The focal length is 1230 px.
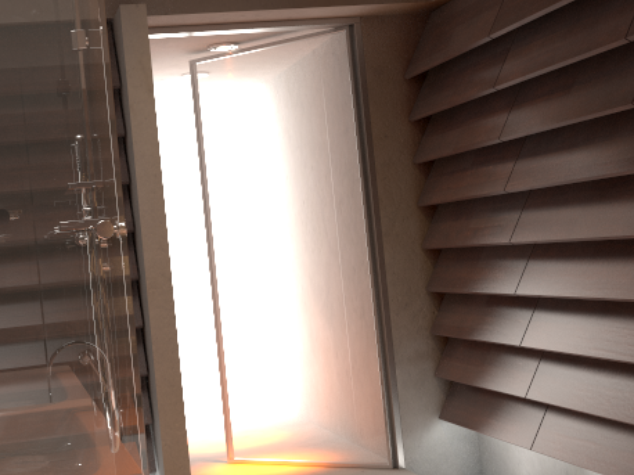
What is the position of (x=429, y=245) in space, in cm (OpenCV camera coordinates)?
(49, 4, 533)

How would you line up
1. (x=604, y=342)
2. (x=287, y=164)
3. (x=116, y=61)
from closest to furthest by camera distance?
1. (x=604, y=342)
2. (x=116, y=61)
3. (x=287, y=164)

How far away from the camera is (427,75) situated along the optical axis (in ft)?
18.0

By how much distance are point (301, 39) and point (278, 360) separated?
1495mm

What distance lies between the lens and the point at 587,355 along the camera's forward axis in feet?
13.1

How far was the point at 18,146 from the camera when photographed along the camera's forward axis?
287 cm

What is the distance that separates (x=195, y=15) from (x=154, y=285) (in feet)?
3.81

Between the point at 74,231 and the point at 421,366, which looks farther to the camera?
the point at 421,366

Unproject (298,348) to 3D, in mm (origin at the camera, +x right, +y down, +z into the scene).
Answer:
(-87, 512, 5695)

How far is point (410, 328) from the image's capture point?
17.8ft

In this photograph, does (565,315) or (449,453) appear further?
(449,453)

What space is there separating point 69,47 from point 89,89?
108 millimetres

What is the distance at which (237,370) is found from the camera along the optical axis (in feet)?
19.4

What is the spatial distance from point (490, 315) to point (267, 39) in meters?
1.79

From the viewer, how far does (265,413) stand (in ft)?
19.1

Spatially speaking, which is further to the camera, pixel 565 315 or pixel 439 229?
pixel 439 229

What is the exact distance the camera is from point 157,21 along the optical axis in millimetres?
5059

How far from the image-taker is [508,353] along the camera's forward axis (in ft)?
15.7

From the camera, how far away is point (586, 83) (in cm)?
394

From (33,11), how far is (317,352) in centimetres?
302

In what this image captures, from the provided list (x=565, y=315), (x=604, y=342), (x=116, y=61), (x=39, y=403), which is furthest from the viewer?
(x=116, y=61)

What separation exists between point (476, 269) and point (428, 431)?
88cm

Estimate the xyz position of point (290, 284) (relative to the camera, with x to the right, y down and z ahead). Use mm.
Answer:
(-125, 218, 5701)
